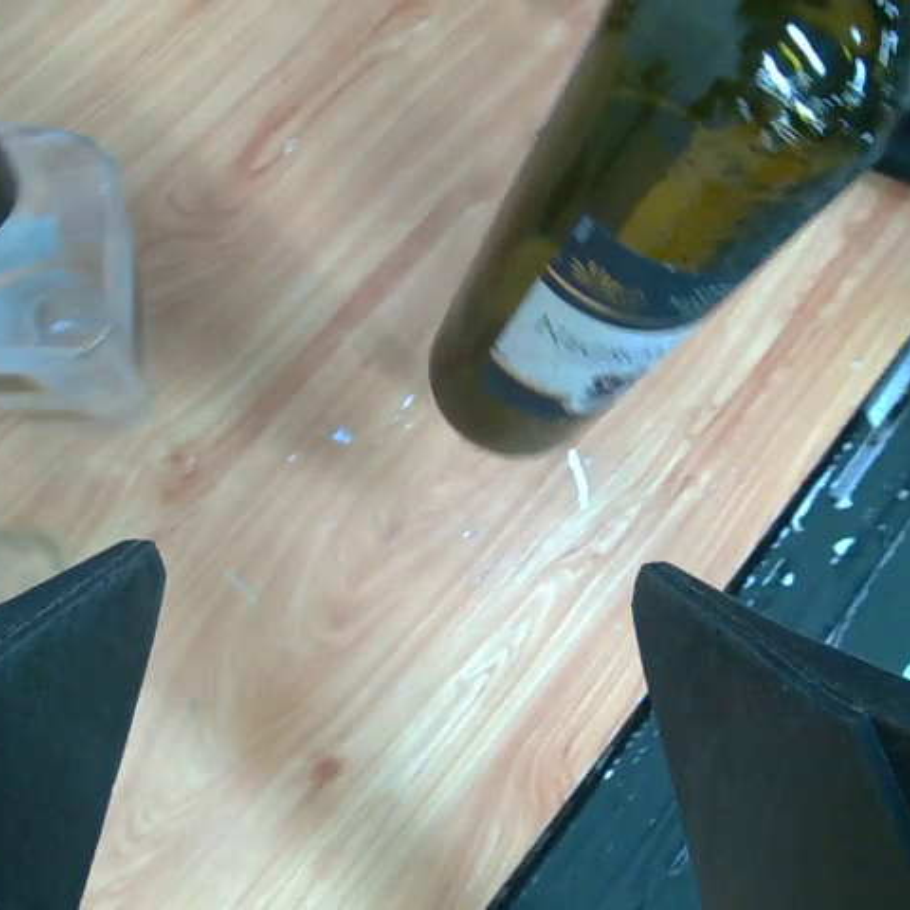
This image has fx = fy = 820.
Should a centred tool travel away from or towards the left side of the frame to grab the labelled bottle at [732, 105]?
1) away from
2) towards
1) away from
Which side edge of the frame is the labelled bottle at [732, 105] farthest from: left or right?
1) right
2) left
2) left
